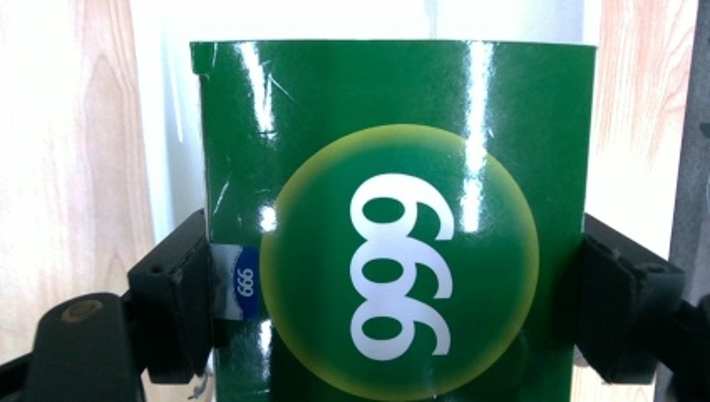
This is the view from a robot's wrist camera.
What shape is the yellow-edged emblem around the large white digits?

It is a circle.

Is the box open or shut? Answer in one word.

Shut

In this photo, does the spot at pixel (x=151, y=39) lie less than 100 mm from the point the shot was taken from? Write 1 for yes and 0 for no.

0

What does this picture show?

A glossy green box printed with white numerals sits between the black fingers of a gripper, with a white surface and pale wood grain behind it.

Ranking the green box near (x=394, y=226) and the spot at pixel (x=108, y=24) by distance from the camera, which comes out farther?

spot at pixel (x=108, y=24)

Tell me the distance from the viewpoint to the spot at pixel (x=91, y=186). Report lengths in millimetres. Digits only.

234

